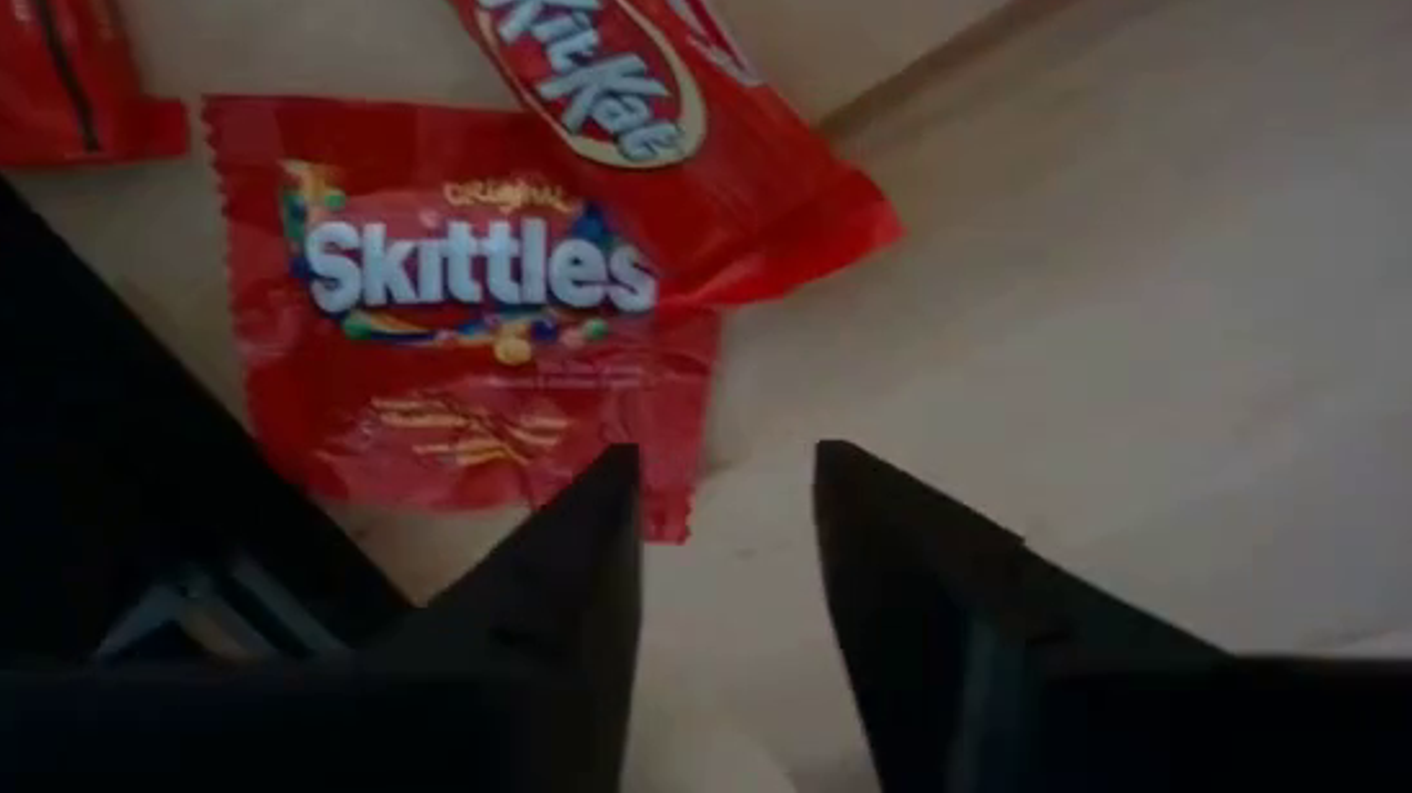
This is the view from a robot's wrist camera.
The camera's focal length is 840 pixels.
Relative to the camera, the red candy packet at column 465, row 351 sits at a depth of 13.5 centimetres.
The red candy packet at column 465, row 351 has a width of 8.0 centimetres.
